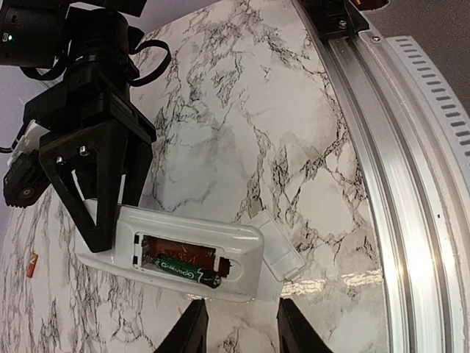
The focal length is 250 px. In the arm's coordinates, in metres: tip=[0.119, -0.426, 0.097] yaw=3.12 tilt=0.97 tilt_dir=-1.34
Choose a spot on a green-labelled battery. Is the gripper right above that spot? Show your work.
Green-labelled battery: pixel (209, 279)
Where the gripper would land: (283, 307)
Offset right in the image ≈ -0.027 m
Offset up in the image ≈ 0.016 m
Image right, in the arm's axes = (cos(yaw), sin(yaw)) = (cos(3.12), sin(3.12)) = (-1.000, 0.022)
Image up, in the arm's axes = (-sin(yaw), cos(yaw)) = (-0.022, -1.000)
Move = offset right × image right + offset up × image up = -0.027 × (-1.000, 0.022) + 0.016 × (-0.022, -1.000) = (0.027, -0.017) m
Goal = tip + move = (0.119, -0.426) + (0.027, -0.017) = (0.146, -0.443) m
Length of the move = √(0.027² + (-0.017)²) = 0.032 m
Lined up (within 0.02 m)? 0.032 ≥ 0.02, so no
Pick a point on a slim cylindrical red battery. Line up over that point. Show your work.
Slim cylindrical red battery: pixel (34, 257)
Where the gripper would land: (283, 307)
Offset right in the image ≈ -0.390 m
Offset up in the image ≈ 0.040 m
Image right, in the arm's axes = (cos(yaw), sin(yaw)) = (cos(3.12), sin(3.12)) = (-1.000, 0.022)
Image up, in the arm's axes = (-sin(yaw), cos(yaw)) = (-0.022, -1.000)
Move = offset right × image right + offset up × image up = -0.390 × (-1.000, 0.022) + 0.040 × (-0.022, -1.000) = (0.389, -0.049) m
Goal = tip + move = (0.119, -0.426) + (0.389, -0.049) = (0.508, -0.475) m
Length of the move = √(0.389² + (-0.049)²) = 0.392 m
Already lined up (within 0.02 m)? 0.392 ≥ 0.02, so no
